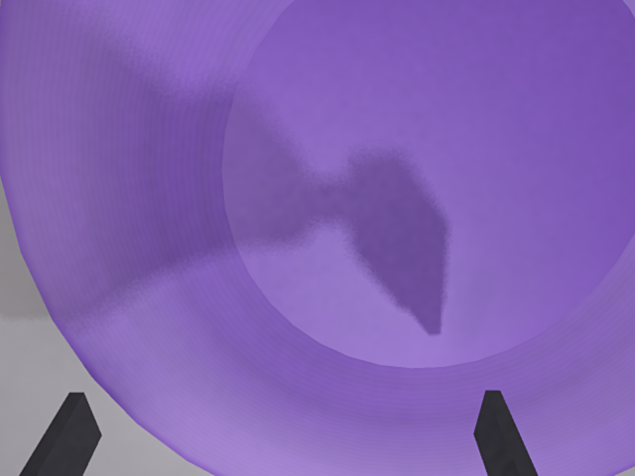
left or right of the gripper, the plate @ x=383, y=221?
right

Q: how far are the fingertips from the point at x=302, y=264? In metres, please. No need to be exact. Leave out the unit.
0.04

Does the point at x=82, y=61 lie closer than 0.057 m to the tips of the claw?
no

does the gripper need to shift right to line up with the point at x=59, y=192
no

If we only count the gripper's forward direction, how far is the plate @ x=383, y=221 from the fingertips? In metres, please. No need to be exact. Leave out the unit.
0.04

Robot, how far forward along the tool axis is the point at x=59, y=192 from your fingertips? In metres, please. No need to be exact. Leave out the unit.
0.02

